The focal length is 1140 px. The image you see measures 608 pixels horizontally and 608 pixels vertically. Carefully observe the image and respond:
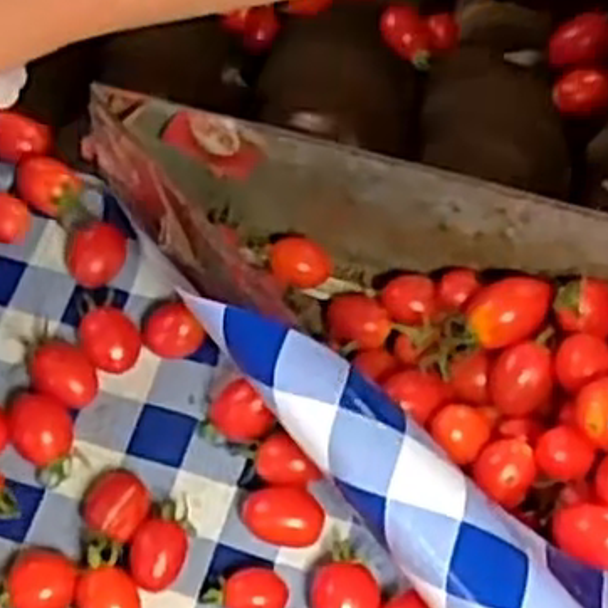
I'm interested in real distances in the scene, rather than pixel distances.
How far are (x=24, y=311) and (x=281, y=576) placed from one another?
164mm

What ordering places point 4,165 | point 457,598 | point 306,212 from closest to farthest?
point 457,598 < point 306,212 < point 4,165

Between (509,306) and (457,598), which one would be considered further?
(509,306)

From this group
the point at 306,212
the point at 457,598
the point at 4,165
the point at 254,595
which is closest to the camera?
the point at 457,598

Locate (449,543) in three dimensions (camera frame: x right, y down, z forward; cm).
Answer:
(4.6, 7.6, 35.9)

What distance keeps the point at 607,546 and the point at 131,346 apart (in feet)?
0.684

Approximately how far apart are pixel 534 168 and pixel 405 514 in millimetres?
274

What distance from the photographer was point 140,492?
0.447m

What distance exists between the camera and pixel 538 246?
45.9 cm

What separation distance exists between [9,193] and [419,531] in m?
0.266

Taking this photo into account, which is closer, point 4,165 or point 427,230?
point 427,230

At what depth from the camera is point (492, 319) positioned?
45.8 cm

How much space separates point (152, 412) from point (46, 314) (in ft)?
0.230

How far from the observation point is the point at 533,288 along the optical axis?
46.0 centimetres

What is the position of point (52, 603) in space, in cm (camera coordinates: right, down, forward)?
(-9.5, 11.4, 42.5)

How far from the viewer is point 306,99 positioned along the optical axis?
2.118 ft

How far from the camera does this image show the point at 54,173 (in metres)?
0.516

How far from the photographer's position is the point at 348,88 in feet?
2.145

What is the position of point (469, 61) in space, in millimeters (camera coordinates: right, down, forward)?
(94, -138, 659)

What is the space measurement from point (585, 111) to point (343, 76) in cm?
13.6

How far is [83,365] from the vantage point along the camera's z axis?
0.476 meters

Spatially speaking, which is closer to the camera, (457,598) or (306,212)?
(457,598)

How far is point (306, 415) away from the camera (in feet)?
1.263
